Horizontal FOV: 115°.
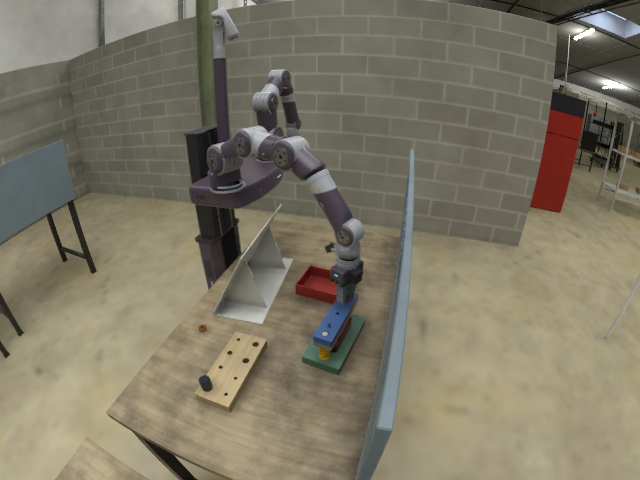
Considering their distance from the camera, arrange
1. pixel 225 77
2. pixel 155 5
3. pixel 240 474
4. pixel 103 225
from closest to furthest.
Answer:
1. pixel 240 474
2. pixel 225 77
3. pixel 103 225
4. pixel 155 5

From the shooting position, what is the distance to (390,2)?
232.7 centimetres

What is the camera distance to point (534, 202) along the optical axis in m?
4.060

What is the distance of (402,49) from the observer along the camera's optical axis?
252.9 centimetres

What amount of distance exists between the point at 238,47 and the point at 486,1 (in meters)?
8.063

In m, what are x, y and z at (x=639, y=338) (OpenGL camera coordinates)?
(2.826, -0.871, -1.696)

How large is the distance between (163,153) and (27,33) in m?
3.191

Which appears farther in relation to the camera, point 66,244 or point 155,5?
point 155,5

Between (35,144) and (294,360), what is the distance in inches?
206.69

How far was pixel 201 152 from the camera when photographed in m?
1.162

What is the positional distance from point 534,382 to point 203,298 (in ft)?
6.589

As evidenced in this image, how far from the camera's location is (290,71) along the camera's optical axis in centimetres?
291.2

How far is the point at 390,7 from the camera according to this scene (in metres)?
2.353

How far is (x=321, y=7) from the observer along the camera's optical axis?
8.230 ft

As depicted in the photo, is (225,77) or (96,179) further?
(96,179)

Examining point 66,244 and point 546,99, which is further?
point 66,244

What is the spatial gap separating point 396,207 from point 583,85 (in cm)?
1723.0

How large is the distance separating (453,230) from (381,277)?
2298 mm

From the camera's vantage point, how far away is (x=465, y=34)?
2.282 metres

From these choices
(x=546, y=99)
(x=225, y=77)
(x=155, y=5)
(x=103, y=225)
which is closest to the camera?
(x=225, y=77)

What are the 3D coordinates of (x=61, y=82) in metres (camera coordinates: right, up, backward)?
(-4.168, 2.540, -3.485)

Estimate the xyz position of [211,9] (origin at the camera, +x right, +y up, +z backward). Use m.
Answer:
(-1.138, 2.417, -2.594)

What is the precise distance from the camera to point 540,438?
123.9 cm
